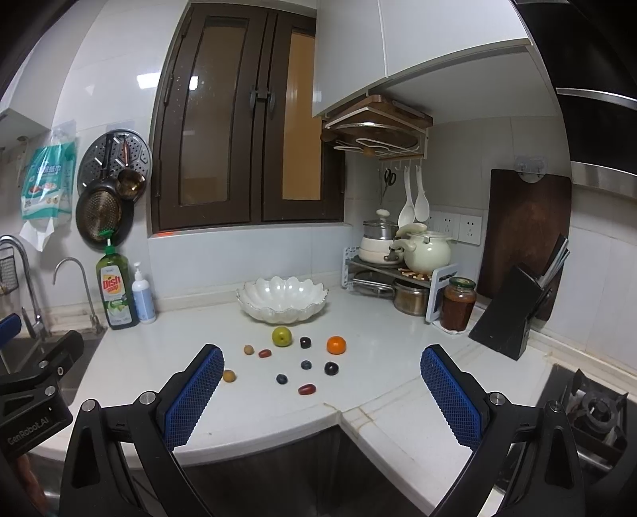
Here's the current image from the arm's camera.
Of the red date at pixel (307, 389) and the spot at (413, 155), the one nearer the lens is the red date at pixel (307, 389).
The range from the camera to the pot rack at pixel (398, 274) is seventy-six centimetres.
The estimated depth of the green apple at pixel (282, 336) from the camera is fifty-six centimetres.
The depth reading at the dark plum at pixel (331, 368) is forty-seven centimetres.
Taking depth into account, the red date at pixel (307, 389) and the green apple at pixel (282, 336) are seventeen centimetres apart.
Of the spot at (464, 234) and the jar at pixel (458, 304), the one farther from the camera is the spot at (464, 234).
